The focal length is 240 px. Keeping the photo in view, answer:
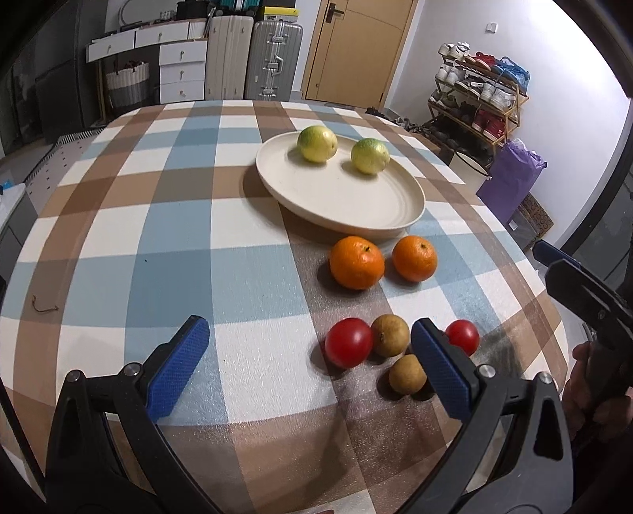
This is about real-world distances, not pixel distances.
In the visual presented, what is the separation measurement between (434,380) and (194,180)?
281 millimetres

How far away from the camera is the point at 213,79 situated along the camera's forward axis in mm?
1385

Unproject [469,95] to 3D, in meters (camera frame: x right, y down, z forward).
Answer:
(1.107, -1.058, 1.164)

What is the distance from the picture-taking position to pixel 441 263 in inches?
9.57

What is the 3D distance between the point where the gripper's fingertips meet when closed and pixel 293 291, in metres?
0.06

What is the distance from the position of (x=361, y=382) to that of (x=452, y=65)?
2178 millimetres

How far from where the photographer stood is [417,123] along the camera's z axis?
2154 mm

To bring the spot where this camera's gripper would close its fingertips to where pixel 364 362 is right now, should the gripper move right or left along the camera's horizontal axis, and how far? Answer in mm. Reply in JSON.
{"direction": "right", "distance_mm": 39}

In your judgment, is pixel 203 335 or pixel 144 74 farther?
pixel 144 74

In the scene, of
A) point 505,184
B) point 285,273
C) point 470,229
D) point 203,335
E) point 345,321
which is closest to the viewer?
point 203,335

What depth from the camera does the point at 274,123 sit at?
0.40 m

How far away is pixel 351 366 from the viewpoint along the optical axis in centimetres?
13.9

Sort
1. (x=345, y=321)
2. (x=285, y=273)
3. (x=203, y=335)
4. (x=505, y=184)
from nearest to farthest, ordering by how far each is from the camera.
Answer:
(x=203, y=335), (x=345, y=321), (x=285, y=273), (x=505, y=184)

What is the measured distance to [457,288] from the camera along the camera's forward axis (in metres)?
0.23

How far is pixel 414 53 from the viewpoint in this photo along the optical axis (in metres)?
1.94

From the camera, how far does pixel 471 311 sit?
8.15 inches

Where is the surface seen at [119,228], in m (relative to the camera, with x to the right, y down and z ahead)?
(-0.184, -0.019, 0.182)

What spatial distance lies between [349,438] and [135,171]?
352 mm

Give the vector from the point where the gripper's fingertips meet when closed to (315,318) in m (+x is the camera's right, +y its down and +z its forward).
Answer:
(0.004, 0.017, 0.043)

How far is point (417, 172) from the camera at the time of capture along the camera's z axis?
39.3 cm

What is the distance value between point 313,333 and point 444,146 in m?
1.80

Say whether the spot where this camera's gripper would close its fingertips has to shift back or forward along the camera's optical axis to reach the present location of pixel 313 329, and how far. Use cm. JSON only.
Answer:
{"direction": "forward", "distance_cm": 3.6}

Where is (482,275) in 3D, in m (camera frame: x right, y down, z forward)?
(0.215, 0.035, 0.248)

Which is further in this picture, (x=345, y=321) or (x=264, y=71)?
(x=264, y=71)

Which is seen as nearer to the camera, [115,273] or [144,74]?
[115,273]

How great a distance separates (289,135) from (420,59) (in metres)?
2.78

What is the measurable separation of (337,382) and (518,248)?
0.41 meters
